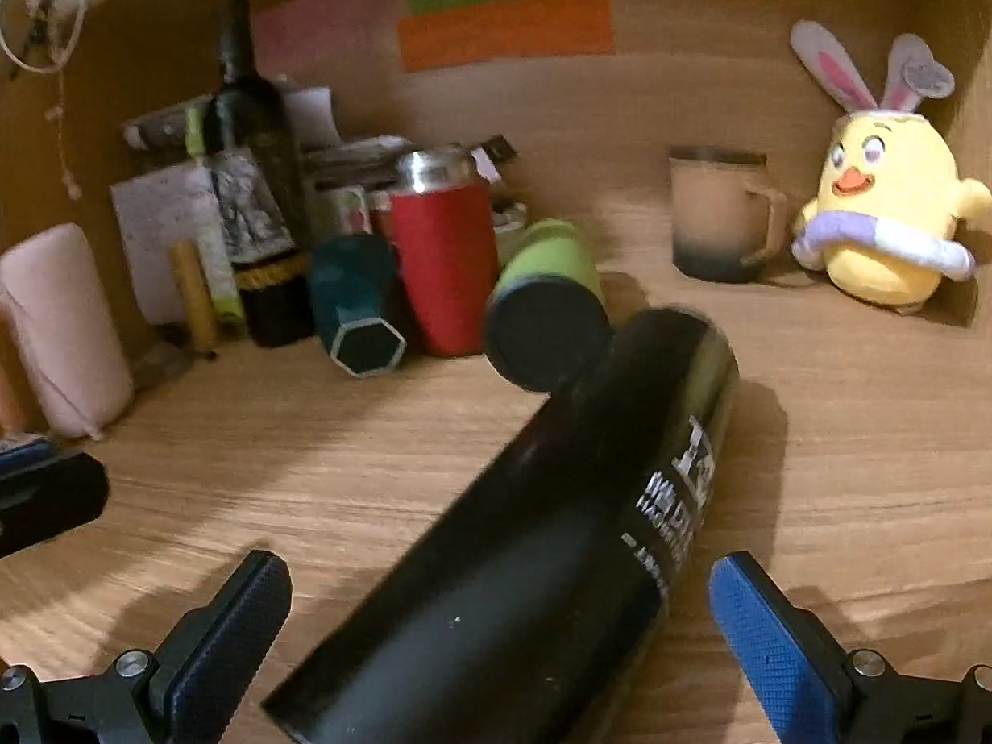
1. Suppose a haze effect is added that grows stronger toward the top of the picture; which of the tall black cylindrical cup or the yellow plush chick looks hazier?
the yellow plush chick
2. Which half of a mirrored copy of this photo contains the beige mug, right or left?
left
3. To drag the red flask away from the beige mug, should I pull it leftward in the picture?
yes
4. If the camera may only move in a straight line, which of the red flask or the tall black cylindrical cup is the longer trip to bump?
the red flask
5. Which direction, left or right, would a camera pan that heads toward the yellow plush chick?
right
6. If I put my fingers on the right side of the yellow plush chick, from the camera's view, are they between the yellow plush chick and the tall black cylindrical cup?
no
